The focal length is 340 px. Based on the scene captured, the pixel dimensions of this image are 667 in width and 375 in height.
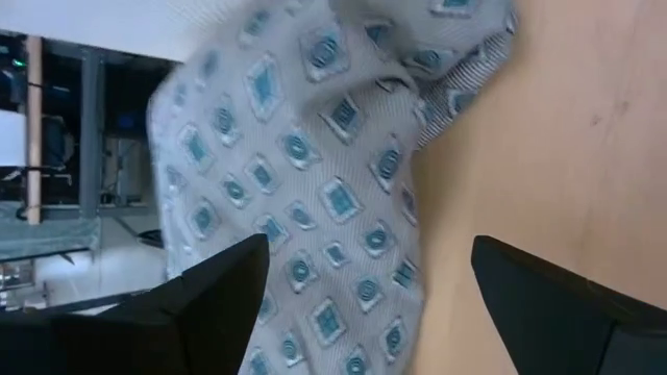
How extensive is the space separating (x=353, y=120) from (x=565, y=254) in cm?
11.9

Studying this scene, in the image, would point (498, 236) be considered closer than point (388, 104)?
No

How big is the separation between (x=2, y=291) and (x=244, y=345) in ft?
11.96

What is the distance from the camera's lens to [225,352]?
7.8 centimetres

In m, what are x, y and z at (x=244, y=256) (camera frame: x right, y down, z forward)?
(-0.024, 0.017, 0.086)

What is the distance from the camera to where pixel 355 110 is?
0.14 m

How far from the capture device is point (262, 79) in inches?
5.87

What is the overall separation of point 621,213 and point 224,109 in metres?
0.19

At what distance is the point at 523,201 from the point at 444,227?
0.145 ft

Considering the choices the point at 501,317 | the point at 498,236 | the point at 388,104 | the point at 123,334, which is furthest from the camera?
the point at 498,236

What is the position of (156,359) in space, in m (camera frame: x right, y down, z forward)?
(-0.029, 0.027, 0.053)

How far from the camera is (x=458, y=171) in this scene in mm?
192

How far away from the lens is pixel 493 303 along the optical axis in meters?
0.09

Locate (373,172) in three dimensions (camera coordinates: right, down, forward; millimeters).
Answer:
(17, -9, 153)

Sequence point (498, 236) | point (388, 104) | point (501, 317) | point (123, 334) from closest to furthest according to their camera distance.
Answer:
point (123, 334), point (501, 317), point (388, 104), point (498, 236)

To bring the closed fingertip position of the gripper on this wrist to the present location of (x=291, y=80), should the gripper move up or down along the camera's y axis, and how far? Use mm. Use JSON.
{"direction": "up", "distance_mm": 66}

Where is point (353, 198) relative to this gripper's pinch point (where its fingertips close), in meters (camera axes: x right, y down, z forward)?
(-0.002, -0.016, 0.050)

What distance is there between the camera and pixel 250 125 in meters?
0.16

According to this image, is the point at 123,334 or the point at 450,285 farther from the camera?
the point at 450,285

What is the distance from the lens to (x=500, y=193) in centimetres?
17.7

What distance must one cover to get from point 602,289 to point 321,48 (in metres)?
0.12

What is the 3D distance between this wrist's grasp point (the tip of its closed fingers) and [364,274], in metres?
0.08

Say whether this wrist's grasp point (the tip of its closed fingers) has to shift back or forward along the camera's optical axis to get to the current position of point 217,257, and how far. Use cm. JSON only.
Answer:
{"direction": "back", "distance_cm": 2.4}

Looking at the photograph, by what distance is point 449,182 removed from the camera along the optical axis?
0.639 ft

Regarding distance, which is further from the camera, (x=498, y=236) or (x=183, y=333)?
(x=498, y=236)

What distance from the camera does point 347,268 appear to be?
18.7 cm

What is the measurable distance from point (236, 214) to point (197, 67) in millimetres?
79
